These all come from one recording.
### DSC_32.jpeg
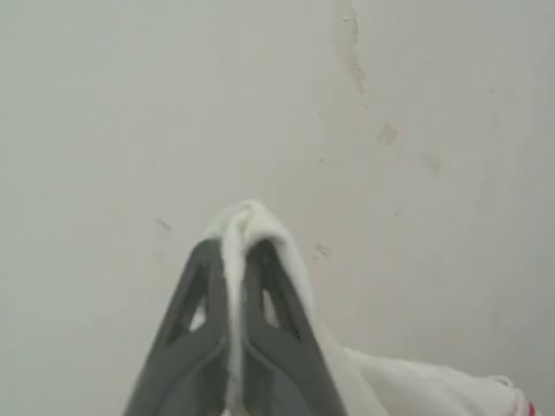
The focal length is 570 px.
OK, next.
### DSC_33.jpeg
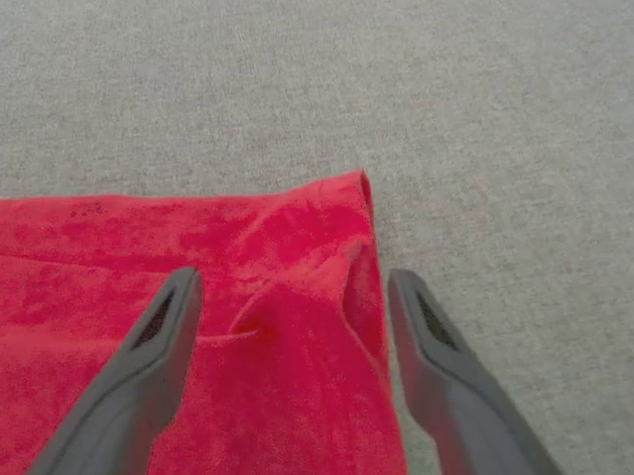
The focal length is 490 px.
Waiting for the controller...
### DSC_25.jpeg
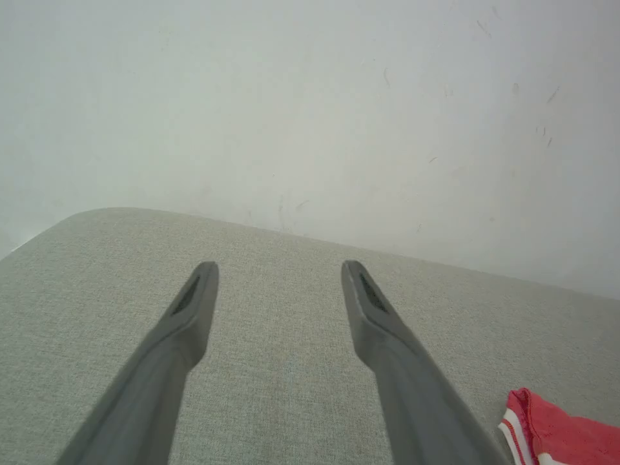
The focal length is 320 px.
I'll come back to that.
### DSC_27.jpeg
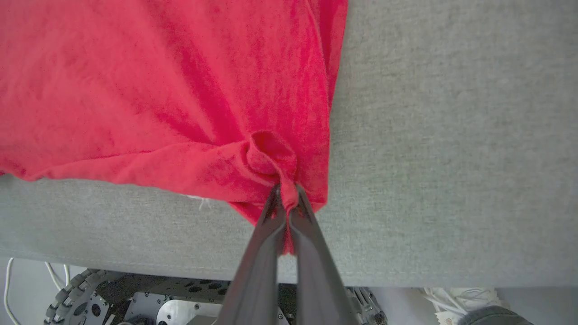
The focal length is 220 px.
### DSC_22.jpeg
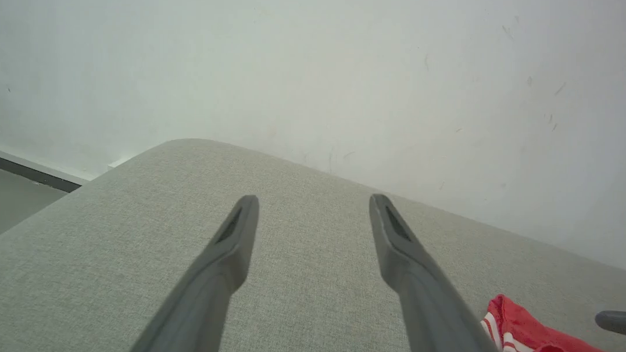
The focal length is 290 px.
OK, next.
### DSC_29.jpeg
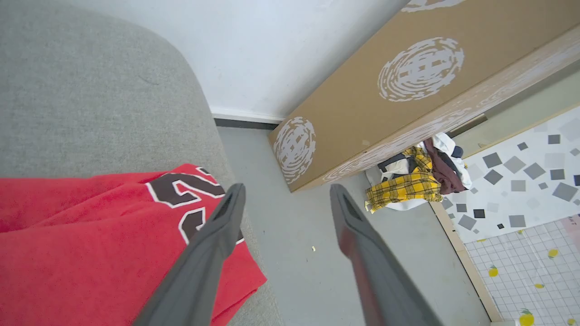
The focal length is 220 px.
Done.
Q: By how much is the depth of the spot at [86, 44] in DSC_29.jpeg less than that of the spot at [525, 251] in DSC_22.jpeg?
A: 0.196 m.
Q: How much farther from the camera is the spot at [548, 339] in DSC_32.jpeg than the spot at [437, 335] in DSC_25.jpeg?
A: 0.194 m.
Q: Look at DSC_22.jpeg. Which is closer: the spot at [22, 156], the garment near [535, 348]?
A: The garment near [535, 348].
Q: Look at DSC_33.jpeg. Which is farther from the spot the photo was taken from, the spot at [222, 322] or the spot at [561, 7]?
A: The spot at [561, 7].
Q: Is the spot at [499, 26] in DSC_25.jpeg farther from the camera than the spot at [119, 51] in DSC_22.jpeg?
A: No.
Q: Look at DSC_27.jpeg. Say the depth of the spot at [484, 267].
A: ~0.117 m.
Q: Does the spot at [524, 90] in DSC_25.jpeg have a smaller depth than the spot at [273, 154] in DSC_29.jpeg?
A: Yes.
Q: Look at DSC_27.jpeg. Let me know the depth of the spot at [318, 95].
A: ~0.113 m.
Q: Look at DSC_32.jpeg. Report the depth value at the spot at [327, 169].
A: ~0.441 m.
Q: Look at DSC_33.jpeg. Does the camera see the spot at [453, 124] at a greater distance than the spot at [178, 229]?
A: Yes.
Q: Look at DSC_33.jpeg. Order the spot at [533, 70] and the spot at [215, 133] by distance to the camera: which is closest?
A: The spot at [215, 133].
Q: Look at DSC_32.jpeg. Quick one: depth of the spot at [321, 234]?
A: ~0.443 m.
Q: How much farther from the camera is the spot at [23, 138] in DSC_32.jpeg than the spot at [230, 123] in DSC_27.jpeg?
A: 0.264 m.
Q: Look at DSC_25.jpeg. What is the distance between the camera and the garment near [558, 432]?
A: ~0.222 m.
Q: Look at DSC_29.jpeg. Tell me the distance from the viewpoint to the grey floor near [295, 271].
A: ~0.668 m.
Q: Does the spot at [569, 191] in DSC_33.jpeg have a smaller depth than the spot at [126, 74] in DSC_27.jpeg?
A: No.
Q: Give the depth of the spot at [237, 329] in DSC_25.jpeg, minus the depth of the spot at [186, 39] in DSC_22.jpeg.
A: -0.328 m.
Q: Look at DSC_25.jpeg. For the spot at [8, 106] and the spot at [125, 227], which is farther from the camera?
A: The spot at [8, 106].
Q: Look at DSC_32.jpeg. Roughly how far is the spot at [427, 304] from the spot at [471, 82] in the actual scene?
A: ~0.186 m.
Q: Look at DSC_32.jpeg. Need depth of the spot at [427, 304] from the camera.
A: ~0.465 m.
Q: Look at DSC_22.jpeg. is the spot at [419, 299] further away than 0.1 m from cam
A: No.
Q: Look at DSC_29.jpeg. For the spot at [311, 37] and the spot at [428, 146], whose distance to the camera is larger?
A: The spot at [428, 146].
